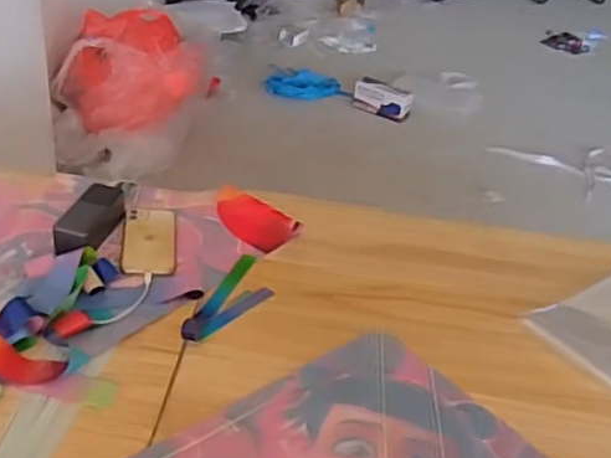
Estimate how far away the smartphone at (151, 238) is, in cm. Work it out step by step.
Opposite edges: (148, 208), (148, 274)
Physical size parallel to the image plane ~ 9.8 cm
Size in the image = 274 - 208 = 66 px
Focal length ~ 720 px
Depth = focal length * physical size / size in the image = 720 * 9.8 / 66 = 106.9 cm
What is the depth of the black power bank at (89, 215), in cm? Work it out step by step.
Opposite edges: (120, 184), (56, 255)
Physical size parallel to the image plane ~ 14.0 cm
Size in the image = sqrt((120 - 56)**2 + (255 - 184)**2) = 96 px
Depth = focal length * physical size / size in the image = 720 * 14.0 / 96 = 105.0 cm
